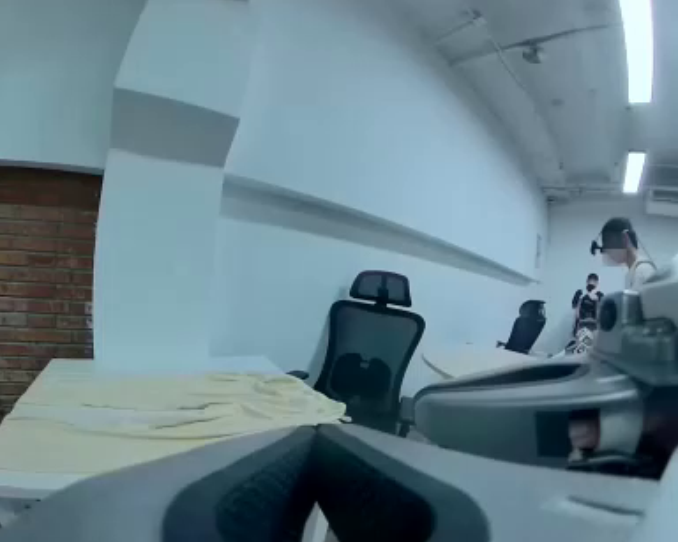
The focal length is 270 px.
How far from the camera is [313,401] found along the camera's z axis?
28.96 inches

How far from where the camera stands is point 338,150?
141.7 cm

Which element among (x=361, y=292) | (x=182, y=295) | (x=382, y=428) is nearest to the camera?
(x=182, y=295)

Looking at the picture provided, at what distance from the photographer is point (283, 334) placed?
1298 mm

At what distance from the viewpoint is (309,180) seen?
131.9cm

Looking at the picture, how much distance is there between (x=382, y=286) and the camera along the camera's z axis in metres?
1.503

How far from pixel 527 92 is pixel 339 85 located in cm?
230.6

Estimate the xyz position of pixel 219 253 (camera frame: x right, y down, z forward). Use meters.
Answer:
(-0.517, -0.084, 1.097)

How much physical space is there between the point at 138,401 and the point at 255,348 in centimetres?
67.2

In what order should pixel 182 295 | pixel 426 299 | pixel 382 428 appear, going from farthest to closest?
pixel 426 299 → pixel 382 428 → pixel 182 295

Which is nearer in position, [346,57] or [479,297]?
[346,57]

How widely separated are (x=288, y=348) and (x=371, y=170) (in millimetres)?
1127

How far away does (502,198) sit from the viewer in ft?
8.815

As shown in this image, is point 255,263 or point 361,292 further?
point 361,292

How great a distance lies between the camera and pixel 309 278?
4.530 feet

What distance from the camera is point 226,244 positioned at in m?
1.117

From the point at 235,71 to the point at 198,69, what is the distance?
0.129m

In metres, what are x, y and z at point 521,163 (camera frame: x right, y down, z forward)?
(2.419, -1.462, 3.129)

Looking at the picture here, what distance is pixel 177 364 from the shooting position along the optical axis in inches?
33.03

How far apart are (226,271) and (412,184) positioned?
4.371 ft

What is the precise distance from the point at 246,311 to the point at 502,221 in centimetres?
275.9

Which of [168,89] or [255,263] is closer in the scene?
[168,89]

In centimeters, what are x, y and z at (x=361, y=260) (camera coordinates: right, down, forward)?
(13.1, -6.4, 158.6)
